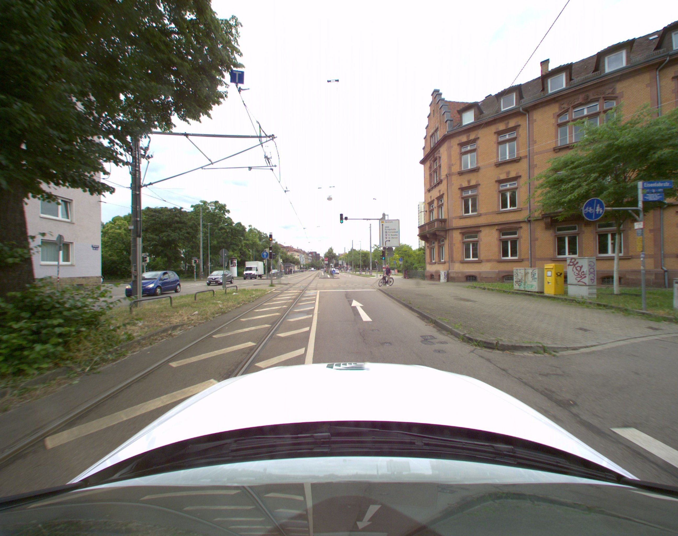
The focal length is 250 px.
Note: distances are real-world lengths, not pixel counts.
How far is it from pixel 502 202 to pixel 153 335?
2503 cm

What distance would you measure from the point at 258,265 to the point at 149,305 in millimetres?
34512

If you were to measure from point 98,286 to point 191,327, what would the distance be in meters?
2.25

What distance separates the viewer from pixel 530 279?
37.1 ft

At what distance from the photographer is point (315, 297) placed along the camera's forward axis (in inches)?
504

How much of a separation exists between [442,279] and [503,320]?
55.7 feet

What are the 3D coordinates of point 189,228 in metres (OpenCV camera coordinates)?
(-23.11, -5.65, 37.95)

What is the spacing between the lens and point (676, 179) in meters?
7.90

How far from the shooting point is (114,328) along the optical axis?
4799 mm

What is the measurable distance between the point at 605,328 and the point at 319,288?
1507cm

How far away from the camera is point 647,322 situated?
6126 mm

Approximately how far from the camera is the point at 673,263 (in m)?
14.1

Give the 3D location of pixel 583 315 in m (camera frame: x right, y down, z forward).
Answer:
(6.47, 1.31, 6.84)

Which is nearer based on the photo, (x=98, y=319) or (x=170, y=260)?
(x=98, y=319)

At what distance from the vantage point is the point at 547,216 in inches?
662

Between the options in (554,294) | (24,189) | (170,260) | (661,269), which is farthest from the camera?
(170,260)

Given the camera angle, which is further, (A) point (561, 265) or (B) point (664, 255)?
(B) point (664, 255)

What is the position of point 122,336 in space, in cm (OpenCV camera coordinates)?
(-413, 129, 473)

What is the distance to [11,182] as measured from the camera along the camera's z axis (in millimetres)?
3203

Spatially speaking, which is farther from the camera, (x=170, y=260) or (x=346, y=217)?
(x=170, y=260)

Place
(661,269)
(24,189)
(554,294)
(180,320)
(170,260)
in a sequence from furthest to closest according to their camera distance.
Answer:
(170,260), (661,269), (554,294), (180,320), (24,189)

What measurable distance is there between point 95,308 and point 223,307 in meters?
4.78

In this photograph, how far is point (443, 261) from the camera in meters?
23.0
